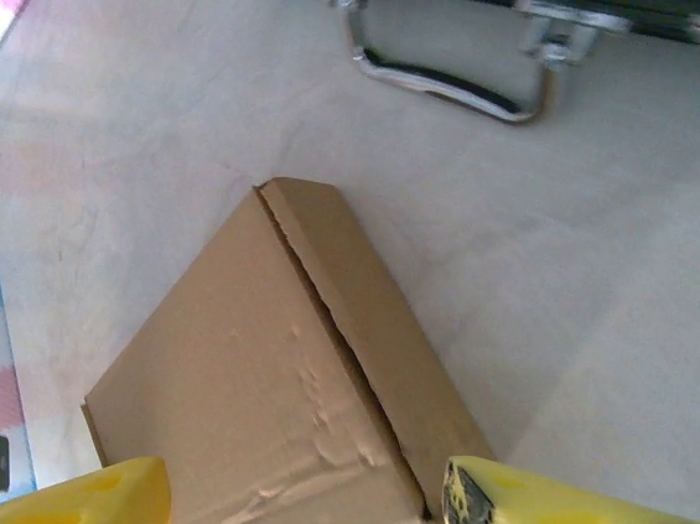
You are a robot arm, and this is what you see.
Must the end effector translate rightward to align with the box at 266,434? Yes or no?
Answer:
No.
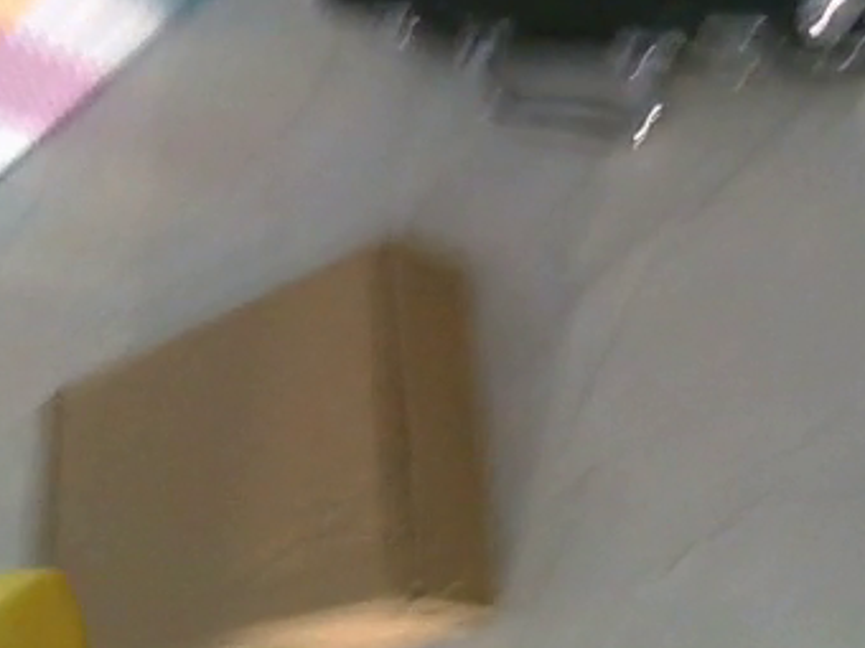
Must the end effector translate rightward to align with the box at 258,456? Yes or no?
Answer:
No.
